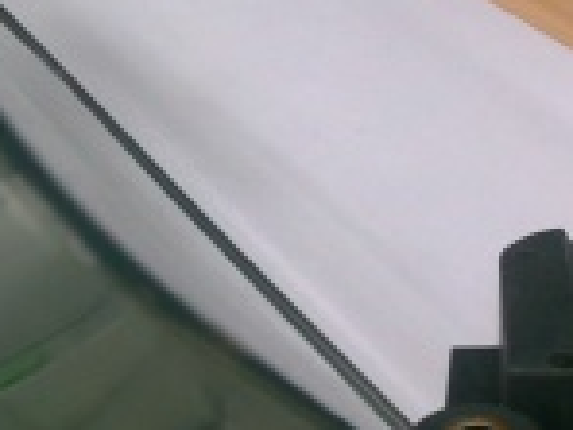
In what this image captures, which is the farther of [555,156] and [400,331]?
[555,156]

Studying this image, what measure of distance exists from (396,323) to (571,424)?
0.167 metres

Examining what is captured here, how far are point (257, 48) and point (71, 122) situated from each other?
78 mm

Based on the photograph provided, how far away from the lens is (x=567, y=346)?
0.078 metres

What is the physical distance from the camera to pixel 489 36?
13.96 inches

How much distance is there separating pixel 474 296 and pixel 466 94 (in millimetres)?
106

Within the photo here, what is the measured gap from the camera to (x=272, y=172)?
294mm

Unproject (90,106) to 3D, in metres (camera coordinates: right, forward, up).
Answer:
(-0.066, 0.326, 0.038)

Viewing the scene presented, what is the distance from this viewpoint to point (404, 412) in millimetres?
216

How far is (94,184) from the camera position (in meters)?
0.292

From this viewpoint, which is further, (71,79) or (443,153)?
(71,79)

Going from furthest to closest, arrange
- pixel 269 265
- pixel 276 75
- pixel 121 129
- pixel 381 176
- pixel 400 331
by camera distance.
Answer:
pixel 276 75 → pixel 121 129 → pixel 381 176 → pixel 269 265 → pixel 400 331

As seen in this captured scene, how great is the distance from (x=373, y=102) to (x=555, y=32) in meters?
0.129

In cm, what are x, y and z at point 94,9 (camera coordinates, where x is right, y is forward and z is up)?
(-7.5, 37.8, 8.4)

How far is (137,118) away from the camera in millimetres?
320

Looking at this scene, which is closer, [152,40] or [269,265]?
[269,265]

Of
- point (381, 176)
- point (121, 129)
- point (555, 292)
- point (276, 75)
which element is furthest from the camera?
point (276, 75)

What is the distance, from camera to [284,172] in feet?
0.964

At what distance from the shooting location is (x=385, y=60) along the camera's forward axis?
13.53 inches

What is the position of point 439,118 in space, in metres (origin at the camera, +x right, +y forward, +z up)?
(0.057, 0.312, 0.036)

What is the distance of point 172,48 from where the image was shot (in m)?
0.355

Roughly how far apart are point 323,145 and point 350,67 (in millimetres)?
51

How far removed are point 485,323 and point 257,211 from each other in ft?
0.276
